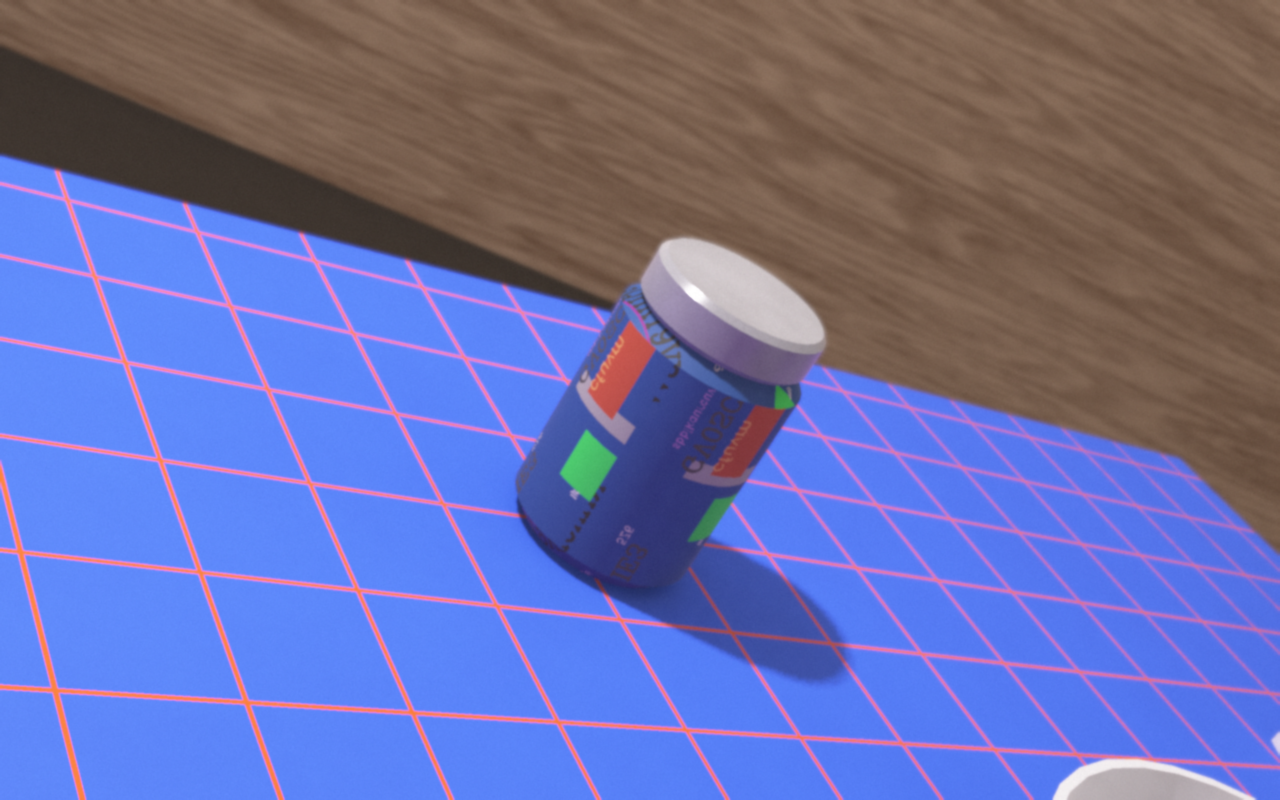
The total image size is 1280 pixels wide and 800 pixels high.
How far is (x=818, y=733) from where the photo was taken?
50.0 centimetres

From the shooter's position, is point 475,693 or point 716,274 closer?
point 475,693

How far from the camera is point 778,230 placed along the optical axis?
3.32m

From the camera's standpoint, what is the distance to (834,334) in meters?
3.47

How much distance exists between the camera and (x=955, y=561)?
2.162ft

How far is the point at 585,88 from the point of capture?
310.2 centimetres

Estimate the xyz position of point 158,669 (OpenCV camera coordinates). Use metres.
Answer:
(-0.108, 0.060, 0.377)

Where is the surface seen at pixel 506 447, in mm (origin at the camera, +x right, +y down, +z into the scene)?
(-43, 15, 548)

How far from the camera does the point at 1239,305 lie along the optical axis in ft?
11.82

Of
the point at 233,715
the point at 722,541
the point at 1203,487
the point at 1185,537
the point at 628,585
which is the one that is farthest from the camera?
the point at 1203,487

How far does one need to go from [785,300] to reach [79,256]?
0.21 m

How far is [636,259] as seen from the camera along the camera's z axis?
10.842 feet

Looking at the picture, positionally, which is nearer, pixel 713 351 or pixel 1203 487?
pixel 713 351

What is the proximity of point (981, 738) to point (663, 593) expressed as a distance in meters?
0.12

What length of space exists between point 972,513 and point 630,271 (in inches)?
103.45

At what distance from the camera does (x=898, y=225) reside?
3.36m

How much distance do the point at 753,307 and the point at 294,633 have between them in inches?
6.31
